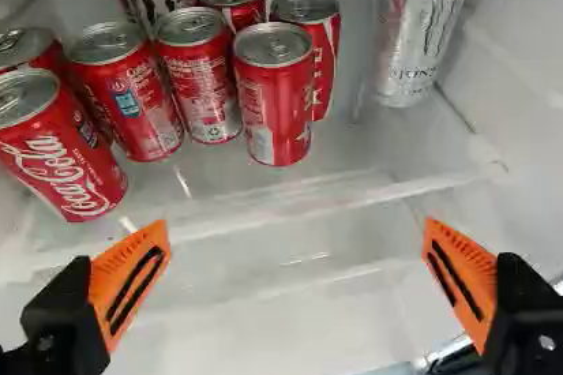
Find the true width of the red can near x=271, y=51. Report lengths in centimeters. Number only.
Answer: 5.1
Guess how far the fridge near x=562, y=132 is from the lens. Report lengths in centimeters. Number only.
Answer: 21.6
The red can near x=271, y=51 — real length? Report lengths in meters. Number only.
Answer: 0.108
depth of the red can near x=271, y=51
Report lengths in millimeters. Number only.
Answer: 214
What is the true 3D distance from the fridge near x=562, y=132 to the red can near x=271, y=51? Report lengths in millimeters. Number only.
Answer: 202
